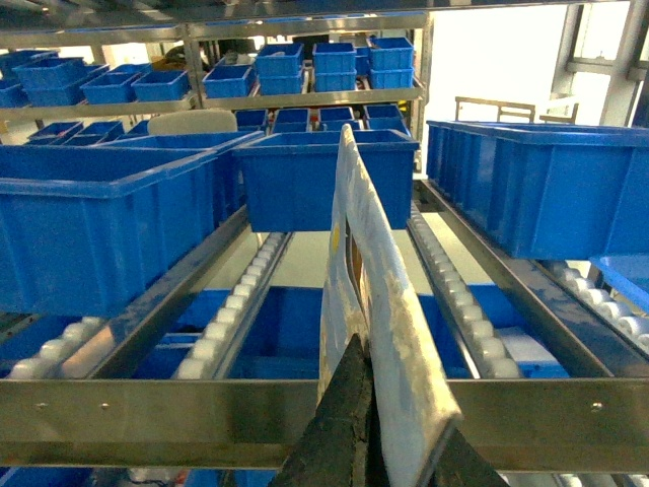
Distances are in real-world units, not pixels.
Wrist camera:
> Now find how far point (222,221) is from point (502,202).
Roughly 48 centimetres.
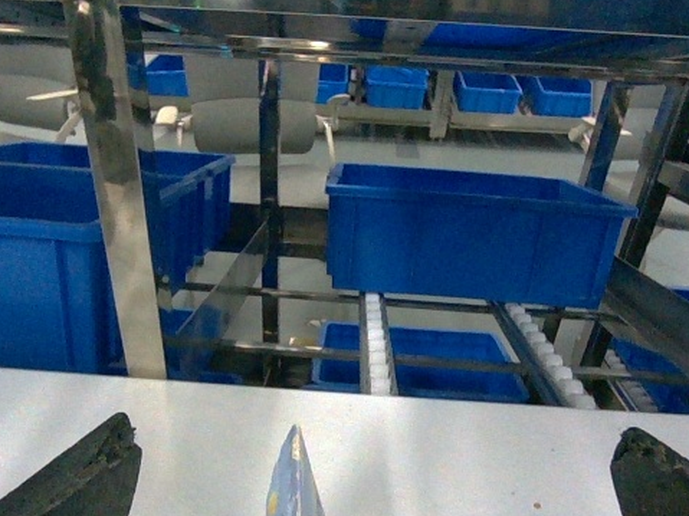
> Now find how far point (656,496) is from point (248,403).
Roughly 45 centimetres.
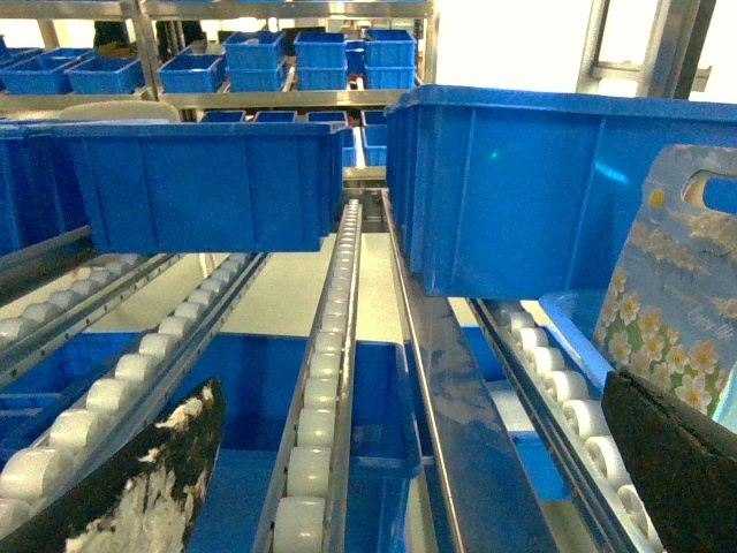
> Now find how far point (591,230) is from point (235,297).
Roughly 41 centimetres.
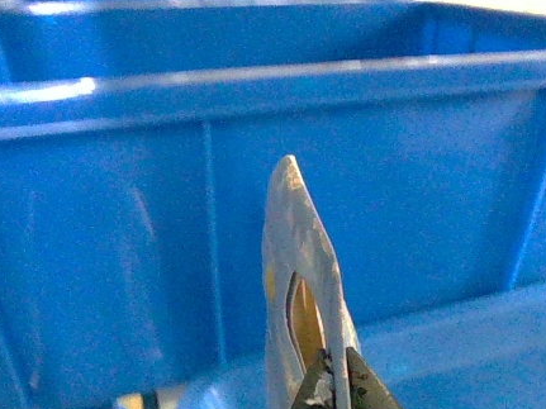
> Now find how far point (90,326) is from point (349,143).
Roughly 15 centimetres.
